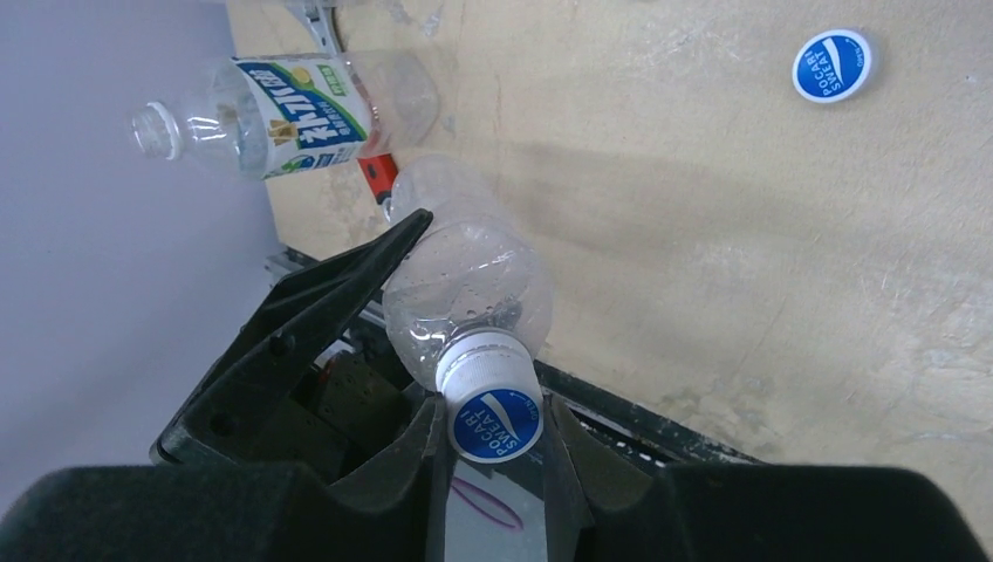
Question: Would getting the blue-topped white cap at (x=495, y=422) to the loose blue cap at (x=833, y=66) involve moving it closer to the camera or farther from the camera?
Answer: Farther

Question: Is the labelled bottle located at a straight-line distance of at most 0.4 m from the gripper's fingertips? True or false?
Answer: True

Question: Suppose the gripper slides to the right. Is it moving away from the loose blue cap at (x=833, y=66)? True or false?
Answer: False

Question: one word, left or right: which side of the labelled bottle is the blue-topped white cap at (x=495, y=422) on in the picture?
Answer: Right

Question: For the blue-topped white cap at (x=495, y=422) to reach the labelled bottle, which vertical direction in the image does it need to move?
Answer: Up

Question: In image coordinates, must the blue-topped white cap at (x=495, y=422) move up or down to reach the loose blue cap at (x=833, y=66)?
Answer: Up

